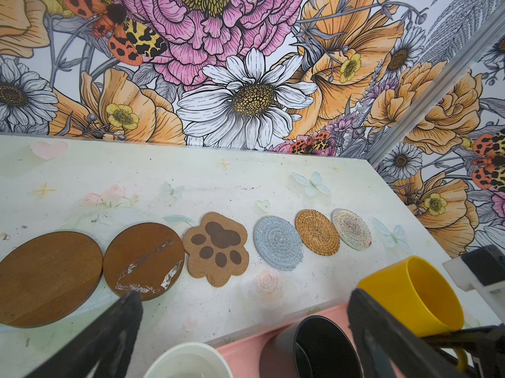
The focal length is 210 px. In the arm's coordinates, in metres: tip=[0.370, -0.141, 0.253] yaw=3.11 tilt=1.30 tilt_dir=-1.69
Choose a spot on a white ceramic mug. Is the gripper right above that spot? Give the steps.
White ceramic mug: pixel (191, 360)
Going straight down, the gripper lands at: (188, 370)
Error right in the picture ≈ 0.001 m
Error up in the picture ≈ 0.006 m
Picture right, in the arm's axes = (cos(yaw), sin(yaw)) = (cos(3.11), sin(3.11)) = (-1.000, 0.032)
Picture up, in the arm's axes = (-sin(yaw), cos(yaw)) = (-0.032, -1.000)
Move = error right × picture right + error up × picture up = 0.001 × (-1.000, 0.032) + 0.006 × (-0.032, -1.000) = (-0.001, -0.006) m
Target = tip + move = (0.370, -0.141) + (-0.001, -0.006) = (0.369, -0.147) m
Distance to move = √((-0.001)² + (-0.006)²) = 0.006 m
Lined up (within 0.02 m)? 0.006 < 0.02, so yes
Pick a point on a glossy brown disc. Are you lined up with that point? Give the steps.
Glossy brown disc: pixel (46, 277)
Going straight down, the gripper lands at: (188, 370)
Error right in the picture ≈ -0.180 m
Error up in the picture ≈ 0.083 m
Picture right, in the arm's axes = (cos(yaw), sin(yaw)) = (cos(3.11), sin(3.11)) = (-1.000, 0.032)
Picture up, in the arm's axes = (-sin(yaw), cos(yaw)) = (-0.032, -1.000)
Move = error right × picture right + error up × picture up = -0.180 × (-1.000, 0.032) + 0.083 × (-0.032, -1.000) = (0.177, -0.089) m
Target = tip + move = (0.370, -0.141) + (0.177, -0.089) = (0.547, -0.230) m
Distance to move = √(0.177² + (-0.089)²) = 0.198 m
Lined up (within 0.02 m)? 0.198 ≥ 0.02, so no
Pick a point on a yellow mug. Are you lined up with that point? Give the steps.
Yellow mug: pixel (408, 286)
Going straight down, the gripper lands at: (188, 370)
Error right in the picture ≈ 0.238 m
Error up in the picture ≈ 0.071 m
Picture right, in the arm's axes = (cos(yaw), sin(yaw)) = (cos(3.11), sin(3.11)) = (-1.000, 0.032)
Picture up, in the arm's axes = (-sin(yaw), cos(yaw)) = (-0.032, -1.000)
Move = error right × picture right + error up × picture up = 0.238 × (-1.000, 0.032) + 0.071 × (-0.032, -1.000) = (-0.240, -0.063) m
Target = tip + move = (0.370, -0.141) + (-0.240, -0.063) = (0.130, -0.204) m
Distance to move = √((-0.240)² + (-0.063)²) = 0.248 m
Lined up (within 0.02 m)? 0.248 ≥ 0.02, so no
